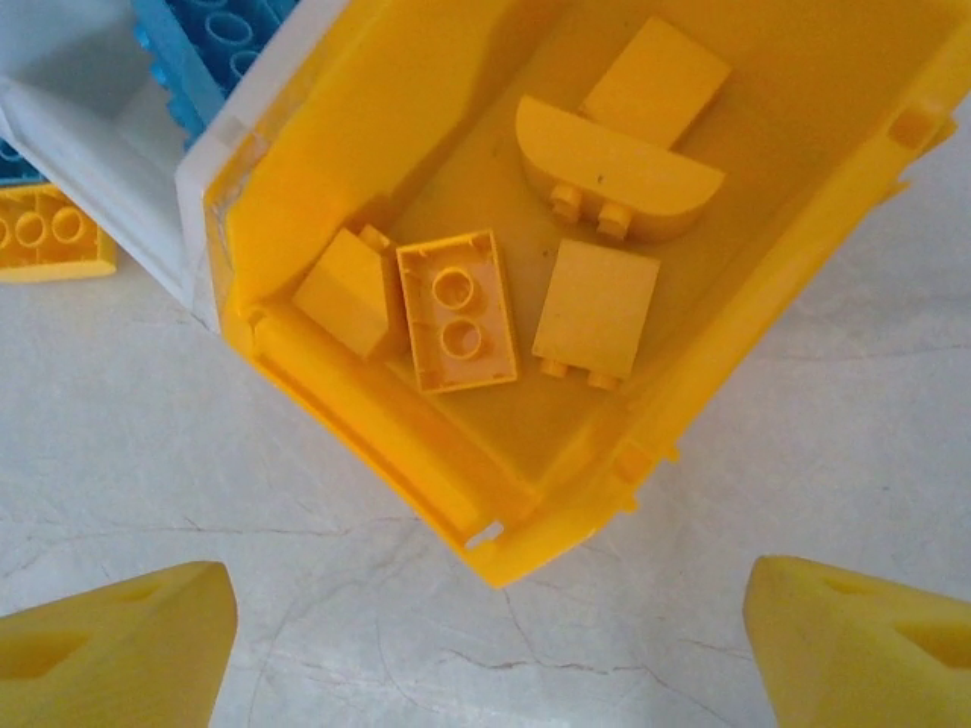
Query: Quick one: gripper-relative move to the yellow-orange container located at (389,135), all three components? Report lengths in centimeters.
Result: left by 2.8 cm, then up by 5.6 cm, then forward by 11.7 cm
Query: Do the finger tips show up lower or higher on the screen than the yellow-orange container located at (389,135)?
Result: lower
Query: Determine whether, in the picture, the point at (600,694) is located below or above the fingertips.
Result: below
